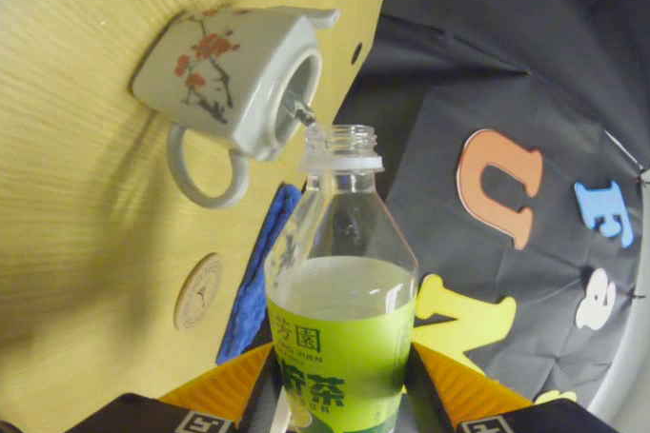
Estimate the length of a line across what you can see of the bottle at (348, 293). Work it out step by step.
Actual size ≈ 5.5 cm
Edge pixels: (266, 290), (415, 296)
Size in the image = √((415 - 266)² + (296 - 290)²) = 149 px
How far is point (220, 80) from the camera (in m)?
0.09
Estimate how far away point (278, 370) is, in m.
0.12
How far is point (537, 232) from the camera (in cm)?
81.2
